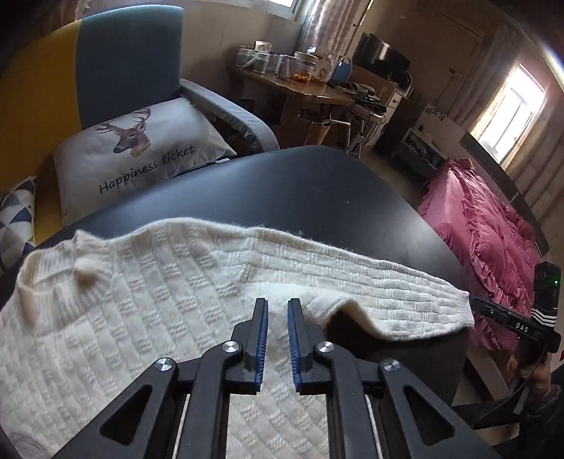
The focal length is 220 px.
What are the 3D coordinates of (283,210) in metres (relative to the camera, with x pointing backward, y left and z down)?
(-0.323, -0.009, -0.054)

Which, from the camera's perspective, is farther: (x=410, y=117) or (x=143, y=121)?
(x=410, y=117)

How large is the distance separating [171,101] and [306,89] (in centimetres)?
61.2

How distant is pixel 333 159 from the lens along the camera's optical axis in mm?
474

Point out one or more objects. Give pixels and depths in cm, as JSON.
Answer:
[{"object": "cluttered wooden desk", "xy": [300, 88], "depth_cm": 79.0}, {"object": "cream knitted sweater", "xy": [159, 282], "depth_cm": 19.7}, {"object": "black table", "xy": [300, 184], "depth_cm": 37.4}, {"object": "deer cushion", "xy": [134, 148], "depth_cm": 43.4}]

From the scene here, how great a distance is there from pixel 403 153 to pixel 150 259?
8.820 ft

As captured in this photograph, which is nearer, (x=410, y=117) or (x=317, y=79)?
(x=317, y=79)

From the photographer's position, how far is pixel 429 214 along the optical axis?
40.85 inches

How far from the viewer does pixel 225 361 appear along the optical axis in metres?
0.070

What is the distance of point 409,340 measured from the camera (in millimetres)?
247

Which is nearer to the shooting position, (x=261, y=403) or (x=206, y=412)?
(x=206, y=412)

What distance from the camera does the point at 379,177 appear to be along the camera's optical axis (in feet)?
1.631

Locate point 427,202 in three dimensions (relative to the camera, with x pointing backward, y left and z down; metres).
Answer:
(-1.306, -1.087, -0.327)

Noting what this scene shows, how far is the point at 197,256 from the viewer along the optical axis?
22.7cm

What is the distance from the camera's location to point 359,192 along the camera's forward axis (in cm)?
42.1

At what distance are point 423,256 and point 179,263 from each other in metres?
0.429

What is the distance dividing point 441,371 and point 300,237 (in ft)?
1.034

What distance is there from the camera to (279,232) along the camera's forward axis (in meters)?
0.279
